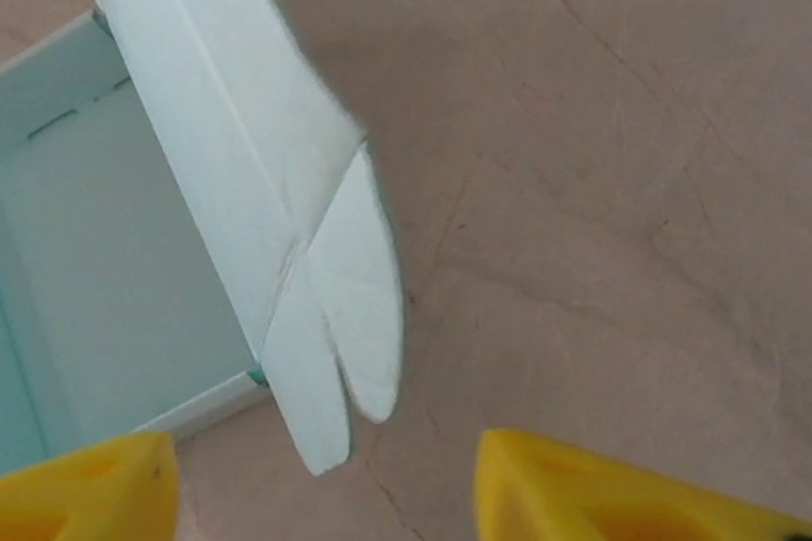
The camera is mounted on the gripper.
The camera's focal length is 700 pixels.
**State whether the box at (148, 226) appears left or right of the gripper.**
Confirmed: left.

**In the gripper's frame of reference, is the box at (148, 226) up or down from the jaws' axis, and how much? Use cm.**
Go 5.9 cm down.

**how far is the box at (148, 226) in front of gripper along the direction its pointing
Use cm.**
18.0 cm forward.

